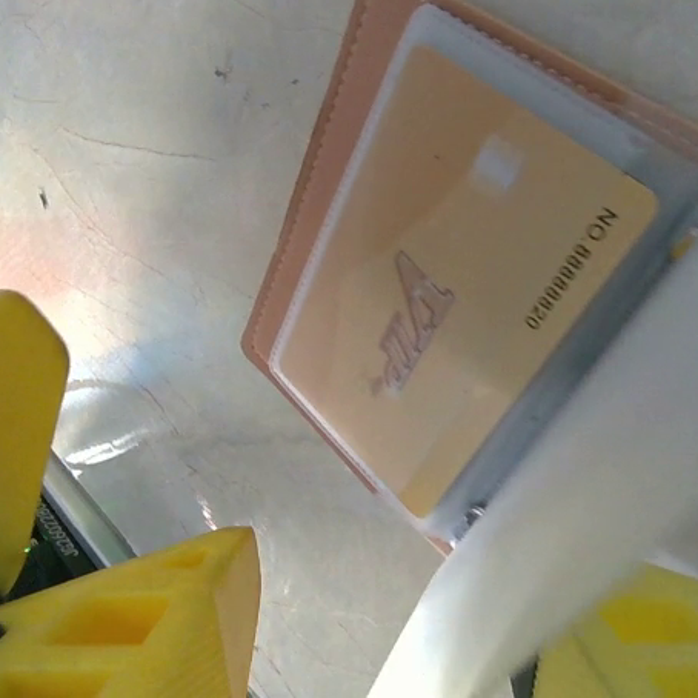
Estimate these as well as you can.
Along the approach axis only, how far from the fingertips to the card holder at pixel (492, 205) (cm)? Roughly 4.1 centimetres.
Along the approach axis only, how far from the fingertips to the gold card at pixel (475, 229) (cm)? Roughly 4.2 centimetres.
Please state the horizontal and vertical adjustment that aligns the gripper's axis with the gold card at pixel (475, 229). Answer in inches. Right by 0.7 inches, up by 1.6 inches.
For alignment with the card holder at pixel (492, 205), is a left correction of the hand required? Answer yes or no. No.
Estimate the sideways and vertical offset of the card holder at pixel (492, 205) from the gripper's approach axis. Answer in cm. Right by 2.1 centimetres, up by 4.4 centimetres.
